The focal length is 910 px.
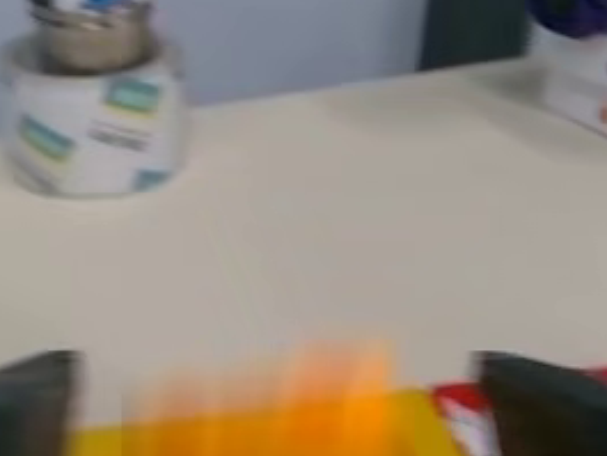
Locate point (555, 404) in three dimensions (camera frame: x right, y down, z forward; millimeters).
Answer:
(24, 17, 88)

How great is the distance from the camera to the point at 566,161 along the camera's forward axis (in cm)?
50.1

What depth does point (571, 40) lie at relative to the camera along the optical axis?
0.532 meters

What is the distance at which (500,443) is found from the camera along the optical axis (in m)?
0.102

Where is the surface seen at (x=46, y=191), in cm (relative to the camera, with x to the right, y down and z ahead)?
(-12.6, -1.8, 43.6)

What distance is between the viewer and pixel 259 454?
0.592 feet

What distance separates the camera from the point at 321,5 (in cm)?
84.7

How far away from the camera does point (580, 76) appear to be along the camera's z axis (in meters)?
0.534

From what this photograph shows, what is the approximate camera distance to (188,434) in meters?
0.183

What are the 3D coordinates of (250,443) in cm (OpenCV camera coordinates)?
(-1.1, 4.4, 18.2)

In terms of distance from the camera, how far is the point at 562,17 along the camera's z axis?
1.623 feet

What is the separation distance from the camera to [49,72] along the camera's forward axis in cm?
42.5
